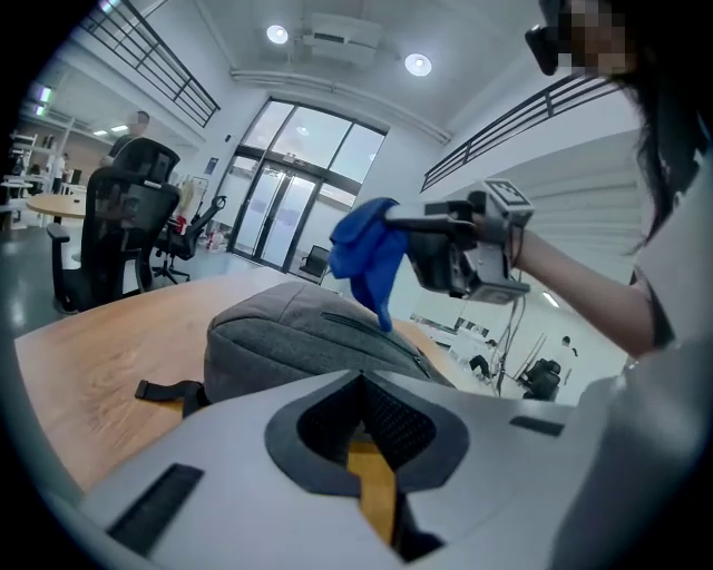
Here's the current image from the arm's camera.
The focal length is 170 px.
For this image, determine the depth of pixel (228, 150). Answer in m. 2.956 m.
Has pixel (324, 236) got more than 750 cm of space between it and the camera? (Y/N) N.
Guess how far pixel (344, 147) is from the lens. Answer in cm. 348.5 cm.
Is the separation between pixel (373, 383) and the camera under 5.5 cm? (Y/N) N.
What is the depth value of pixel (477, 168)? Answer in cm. 150.1 cm.
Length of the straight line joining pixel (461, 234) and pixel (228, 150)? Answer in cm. 557.2 cm.
